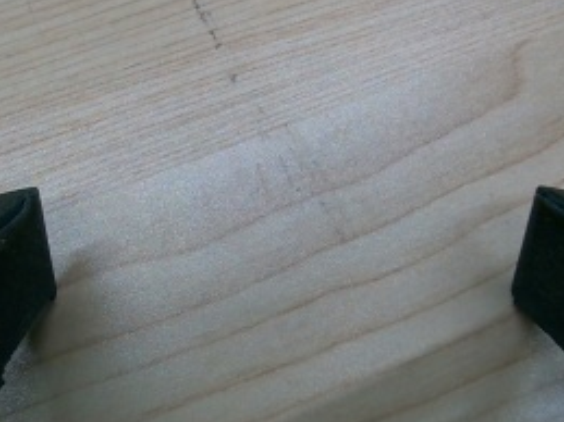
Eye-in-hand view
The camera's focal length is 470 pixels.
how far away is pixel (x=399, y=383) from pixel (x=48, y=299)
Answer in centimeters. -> 7.0 cm
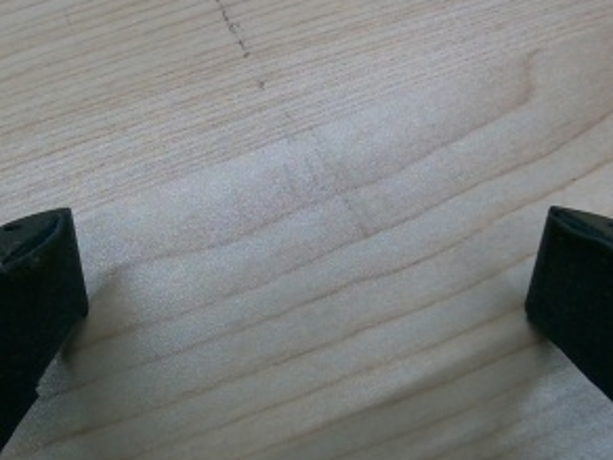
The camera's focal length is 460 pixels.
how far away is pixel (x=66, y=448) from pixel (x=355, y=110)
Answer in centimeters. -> 9.9 cm
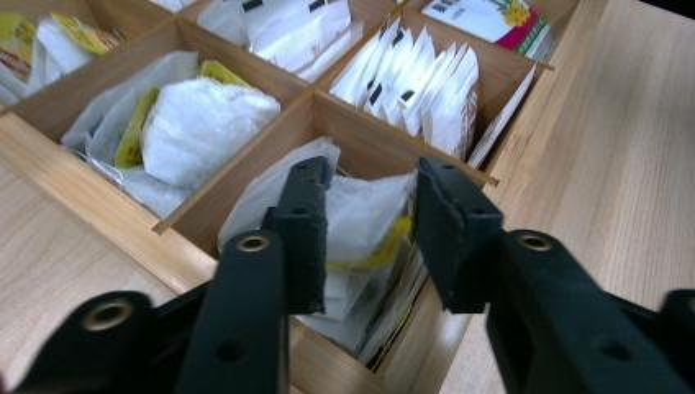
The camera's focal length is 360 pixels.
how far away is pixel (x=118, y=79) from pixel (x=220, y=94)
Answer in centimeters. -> 4.2 cm
